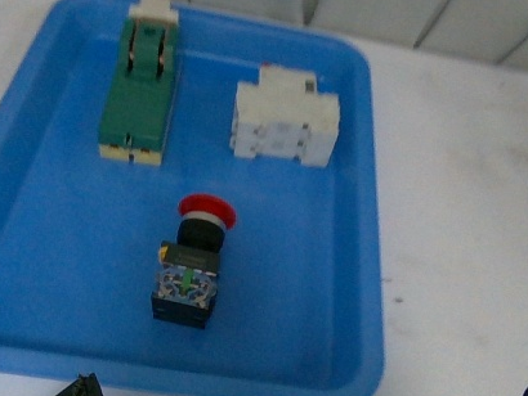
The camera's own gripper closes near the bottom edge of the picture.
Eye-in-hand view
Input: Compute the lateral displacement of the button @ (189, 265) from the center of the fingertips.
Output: 0.047 m left
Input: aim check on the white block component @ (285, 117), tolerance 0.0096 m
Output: no
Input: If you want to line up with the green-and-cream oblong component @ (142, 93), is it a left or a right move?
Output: left
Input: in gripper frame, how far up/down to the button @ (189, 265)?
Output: 0.076 m down
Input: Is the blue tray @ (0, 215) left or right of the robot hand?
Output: left
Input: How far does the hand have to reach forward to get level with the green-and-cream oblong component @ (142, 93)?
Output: 0.311 m
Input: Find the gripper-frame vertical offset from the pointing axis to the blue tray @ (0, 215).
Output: 0.060 m down
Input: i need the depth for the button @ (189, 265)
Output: 0.298 m
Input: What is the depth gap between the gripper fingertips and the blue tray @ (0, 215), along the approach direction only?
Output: 0.222 m
